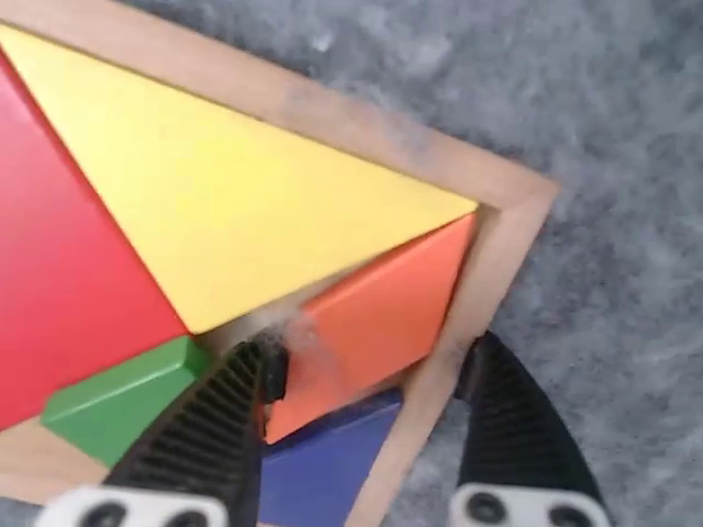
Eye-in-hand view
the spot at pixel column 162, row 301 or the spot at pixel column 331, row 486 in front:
The spot at pixel column 162, row 301.
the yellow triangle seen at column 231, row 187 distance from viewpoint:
4.1 in.
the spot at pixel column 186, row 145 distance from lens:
3.9 in.
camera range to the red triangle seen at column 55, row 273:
4.3 in.
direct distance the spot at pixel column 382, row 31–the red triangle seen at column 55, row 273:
3.4 in.
